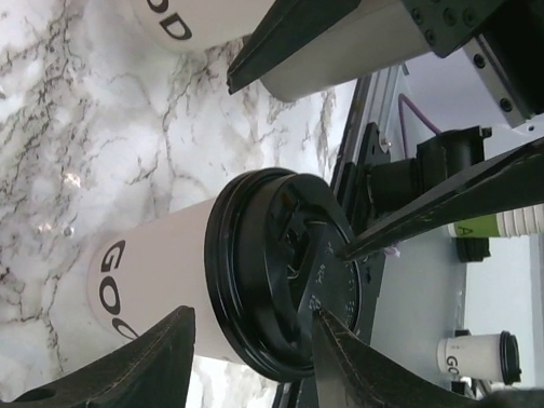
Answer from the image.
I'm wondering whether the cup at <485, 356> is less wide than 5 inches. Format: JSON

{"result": true}

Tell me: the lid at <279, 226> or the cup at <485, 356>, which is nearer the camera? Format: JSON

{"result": "lid"}

